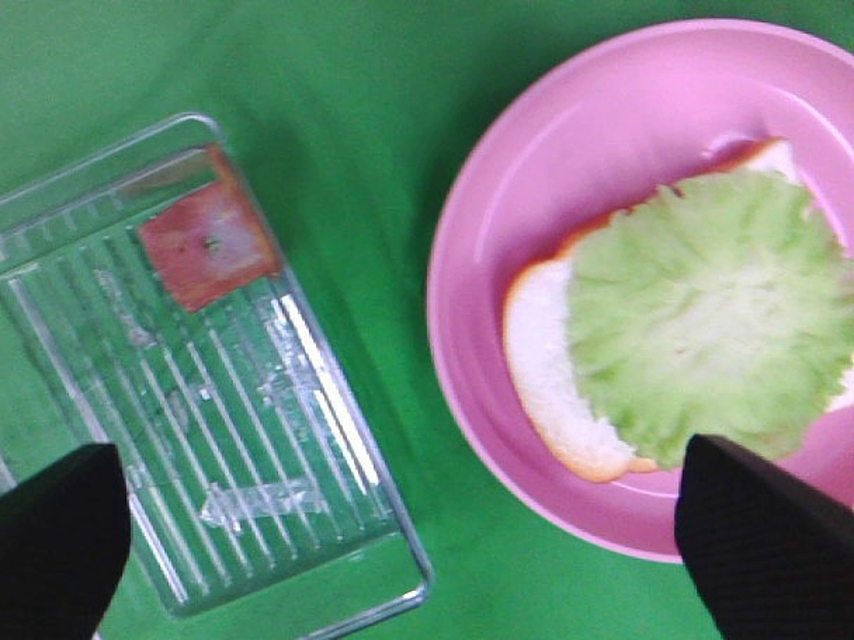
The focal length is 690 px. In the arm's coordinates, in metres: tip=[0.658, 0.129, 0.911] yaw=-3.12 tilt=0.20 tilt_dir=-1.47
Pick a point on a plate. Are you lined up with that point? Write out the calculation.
Plate: pixel (665, 98)
Going straight down, the gripper lands at: (400, 311)
Error right in the image ≈ 0.102 m
Error up in the image ≈ 0.088 m
Image right, in the arm's axes = (cos(yaw), sin(yaw)) = (cos(-3.12), sin(-3.12)) = (-1.000, -0.022)
Image up, in the arm's axes = (-sin(yaw), cos(yaw)) = (0.022, -1.000)
Move = error right × image right + error up × image up = 0.102 × (-1.000, -0.022) + 0.088 × (0.022, -1.000) = (-0.100, -0.090) m
New position = tip + move = (0.658, 0.129) + (-0.100, -0.090) = (0.558, 0.039) m
Length of the move = √((-0.100)² + (-0.090)²) = 0.135 m
Lined up (within 0.02 m)? 0.135 ≥ 0.02, so no
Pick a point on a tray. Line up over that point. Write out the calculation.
Tray: pixel (274, 539)
Going straight down, the gripper lands at: (400, 311)
Error right in the image ≈ -0.055 m
Error up in the image ≈ -0.105 m
Image right, in the arm's axes = (cos(yaw), sin(yaw)) = (cos(-3.12), sin(-3.12)) = (-1.000, -0.022)
Image up, in the arm's axes = (-sin(yaw), cos(yaw)) = (0.022, -1.000)
Move = error right × image right + error up × image up = -0.055 × (-1.000, -0.022) + (-0.105) × (0.022, -1.000) = (0.053, 0.106) m
New position = tip + move = (0.658, 0.129) + (0.053, 0.106) = (0.711, 0.235) m
Length of the move = √(0.053² + 0.106²) = 0.119 m
Lined up before moving (within 0.02 m)? 0.119 ≥ 0.02, so no
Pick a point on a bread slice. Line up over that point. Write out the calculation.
Bread slice: pixel (583, 441)
Going straight down, the gripper lands at: (400, 311)
Error right in the image ≈ 0.075 m
Error up in the image ≈ -0.048 m
Image right, in the arm's axes = (cos(yaw), sin(yaw)) = (cos(-3.12), sin(-3.12)) = (-1.000, -0.022)
Image up, in the arm's axes = (-sin(yaw), cos(yaw)) = (0.022, -1.000)
Move = error right × image right + error up × image up = 0.075 × (-1.000, -0.022) + (-0.048) × (0.022, -1.000) = (-0.076, 0.046) m
New position = tip + move = (0.658, 0.129) + (-0.076, 0.046) = (0.582, 0.175) m
Length of the move = √((-0.076)² + 0.046²) = 0.089 m
Lined up before moving (within 0.02 m)? 0.089 ≥ 0.02, so no
